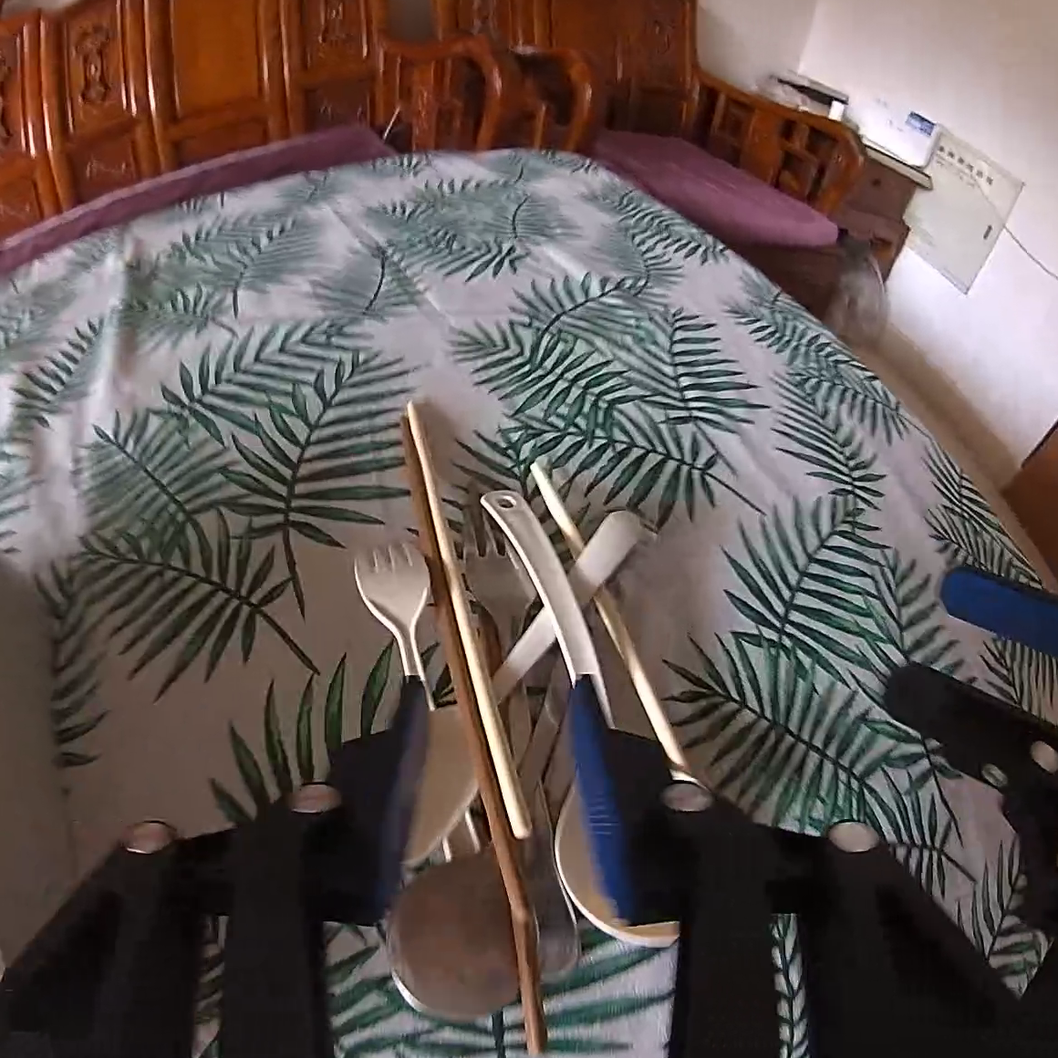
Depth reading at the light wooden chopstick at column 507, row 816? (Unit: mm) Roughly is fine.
The camera sees the light wooden chopstick at column 507, row 816 at a depth of 142mm.

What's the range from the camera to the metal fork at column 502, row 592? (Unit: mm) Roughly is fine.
In camera coordinates, the metal fork at column 502, row 592 has a depth of 192mm.

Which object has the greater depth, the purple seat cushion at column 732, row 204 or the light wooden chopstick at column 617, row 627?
Out of the purple seat cushion at column 732, row 204 and the light wooden chopstick at column 617, row 627, the one further from the camera is the purple seat cushion.

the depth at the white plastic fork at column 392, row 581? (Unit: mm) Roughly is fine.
From the viewpoint of this photo, the white plastic fork at column 392, row 581 is 184mm away.

